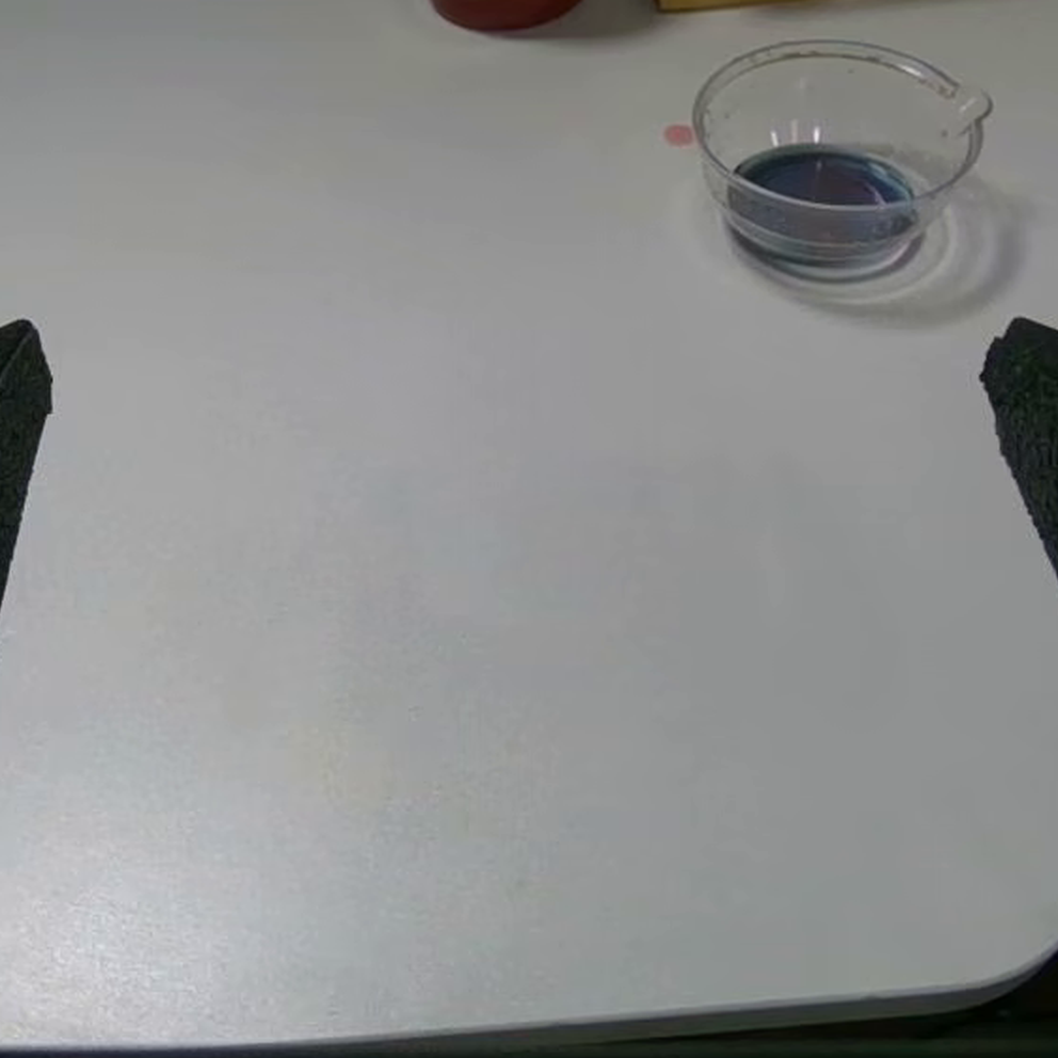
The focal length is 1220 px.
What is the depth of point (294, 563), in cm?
33.7
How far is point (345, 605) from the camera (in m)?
0.326
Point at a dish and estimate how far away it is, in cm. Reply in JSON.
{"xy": [831, 51], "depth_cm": 41.2}
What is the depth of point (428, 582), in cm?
32.9
